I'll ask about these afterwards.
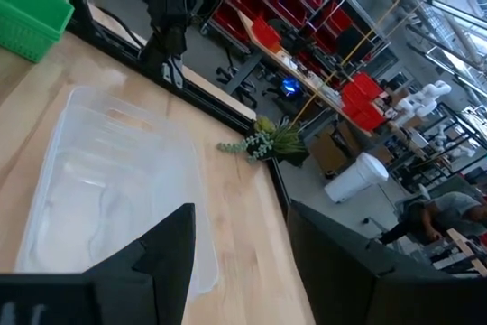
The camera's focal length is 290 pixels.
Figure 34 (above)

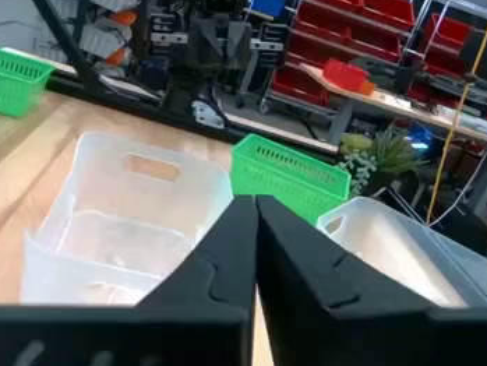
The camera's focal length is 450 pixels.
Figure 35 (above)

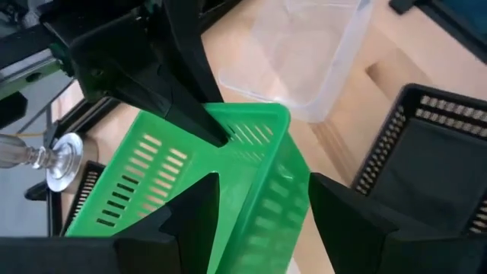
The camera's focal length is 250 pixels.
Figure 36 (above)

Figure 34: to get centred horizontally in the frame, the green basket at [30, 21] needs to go right.
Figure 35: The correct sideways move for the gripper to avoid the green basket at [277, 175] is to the left.
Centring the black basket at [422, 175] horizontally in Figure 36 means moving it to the left.
